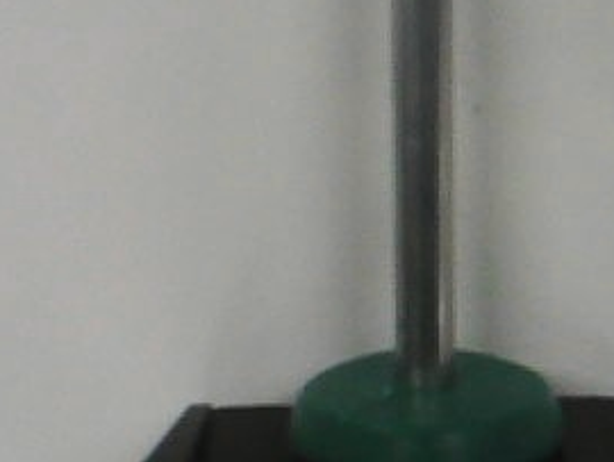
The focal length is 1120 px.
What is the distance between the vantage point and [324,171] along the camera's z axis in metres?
0.127

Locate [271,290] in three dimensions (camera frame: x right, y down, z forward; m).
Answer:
(-0.004, 0.007, 0.131)

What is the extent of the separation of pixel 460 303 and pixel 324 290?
16 millimetres

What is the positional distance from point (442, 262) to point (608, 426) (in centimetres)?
2.2

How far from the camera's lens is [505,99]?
0.123 m

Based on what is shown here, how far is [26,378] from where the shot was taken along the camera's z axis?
0.137 meters

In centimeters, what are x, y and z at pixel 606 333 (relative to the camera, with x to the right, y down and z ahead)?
(3.5, 1.2, 12.7)

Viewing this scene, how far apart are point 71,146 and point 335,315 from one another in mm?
36

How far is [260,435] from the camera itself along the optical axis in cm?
11.1

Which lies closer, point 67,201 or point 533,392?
point 533,392

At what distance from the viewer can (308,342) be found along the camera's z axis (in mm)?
132

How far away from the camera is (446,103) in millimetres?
106

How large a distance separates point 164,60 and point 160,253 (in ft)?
0.073

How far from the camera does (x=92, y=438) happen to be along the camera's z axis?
138 mm

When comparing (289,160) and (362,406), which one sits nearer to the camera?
(362,406)

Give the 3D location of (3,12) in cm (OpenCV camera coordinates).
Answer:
(-3.3, -2.4, 12.8)

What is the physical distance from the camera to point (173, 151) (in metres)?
0.129

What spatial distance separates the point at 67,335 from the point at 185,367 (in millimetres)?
14

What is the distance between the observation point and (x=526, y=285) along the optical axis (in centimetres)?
12.7

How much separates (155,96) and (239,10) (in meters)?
0.014
